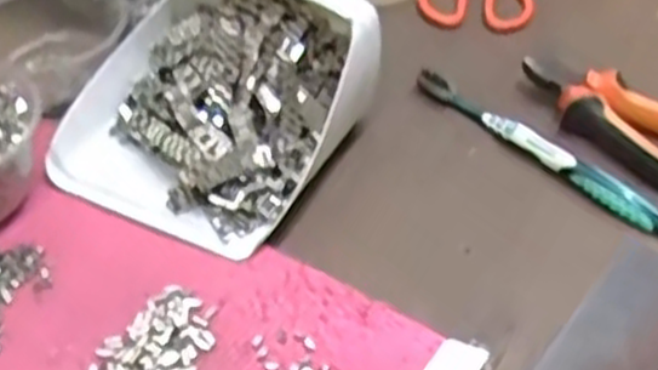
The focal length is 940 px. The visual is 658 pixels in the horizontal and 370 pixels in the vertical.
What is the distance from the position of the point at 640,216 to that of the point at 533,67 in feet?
0.44

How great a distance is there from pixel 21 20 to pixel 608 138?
1.329ft

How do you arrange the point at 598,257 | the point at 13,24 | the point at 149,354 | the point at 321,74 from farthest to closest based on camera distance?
the point at 13,24, the point at 321,74, the point at 598,257, the point at 149,354

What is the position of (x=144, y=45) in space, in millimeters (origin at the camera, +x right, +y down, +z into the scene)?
(-118, -90, 598)

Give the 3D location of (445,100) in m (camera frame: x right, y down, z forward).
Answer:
(0.076, -0.055, 0.619)

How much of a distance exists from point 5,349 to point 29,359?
0.047ft

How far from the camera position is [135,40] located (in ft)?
1.95

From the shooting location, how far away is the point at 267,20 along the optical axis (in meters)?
0.57

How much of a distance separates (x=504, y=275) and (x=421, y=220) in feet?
0.20

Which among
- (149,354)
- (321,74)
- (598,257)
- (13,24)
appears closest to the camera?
(149,354)

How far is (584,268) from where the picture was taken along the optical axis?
510 millimetres

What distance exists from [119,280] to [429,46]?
0.31 m

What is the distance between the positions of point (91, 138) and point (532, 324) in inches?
10.96

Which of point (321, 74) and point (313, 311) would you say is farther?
point (321, 74)

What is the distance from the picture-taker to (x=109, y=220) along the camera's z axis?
528 millimetres

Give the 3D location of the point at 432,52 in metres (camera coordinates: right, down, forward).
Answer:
(0.074, -0.096, 0.686)

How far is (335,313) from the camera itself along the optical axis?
1.572ft

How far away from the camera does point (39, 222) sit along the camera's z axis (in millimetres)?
521

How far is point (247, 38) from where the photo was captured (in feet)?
1.85

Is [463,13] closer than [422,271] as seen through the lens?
No

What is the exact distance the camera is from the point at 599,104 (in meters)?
0.58

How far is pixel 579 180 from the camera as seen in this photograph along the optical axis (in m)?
0.56

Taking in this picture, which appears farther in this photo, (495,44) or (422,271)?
(495,44)
